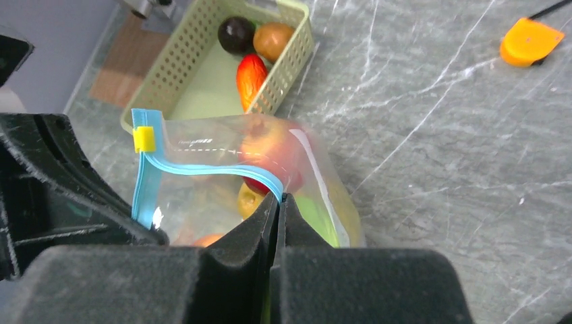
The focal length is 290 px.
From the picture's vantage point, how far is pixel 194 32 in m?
0.511

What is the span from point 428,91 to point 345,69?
13.1 centimetres

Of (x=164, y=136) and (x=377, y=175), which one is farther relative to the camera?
(x=377, y=175)

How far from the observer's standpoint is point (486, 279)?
1.153ft

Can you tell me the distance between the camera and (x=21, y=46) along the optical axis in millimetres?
183

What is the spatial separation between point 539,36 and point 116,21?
79.7cm

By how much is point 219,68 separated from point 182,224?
1.338 ft

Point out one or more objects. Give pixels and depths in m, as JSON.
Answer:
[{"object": "pale green tray", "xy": [287, 74], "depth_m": 0.450}, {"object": "zipper", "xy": [202, 169], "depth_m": 0.167}]

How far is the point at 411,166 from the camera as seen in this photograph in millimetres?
406

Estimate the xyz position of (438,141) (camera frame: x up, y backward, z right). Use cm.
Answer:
(2.7, -40.3, 20.3)

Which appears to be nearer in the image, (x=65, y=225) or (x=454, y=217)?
(x=65, y=225)

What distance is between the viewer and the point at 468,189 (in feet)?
1.243

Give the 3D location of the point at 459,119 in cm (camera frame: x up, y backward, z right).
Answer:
(5.6, -40.1, 23.2)

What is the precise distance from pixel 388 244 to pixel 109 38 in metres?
0.722

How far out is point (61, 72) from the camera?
0.659 meters

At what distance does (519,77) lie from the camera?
390 mm

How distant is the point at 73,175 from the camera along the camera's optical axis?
18.6 cm

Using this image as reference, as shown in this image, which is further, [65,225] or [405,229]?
[405,229]
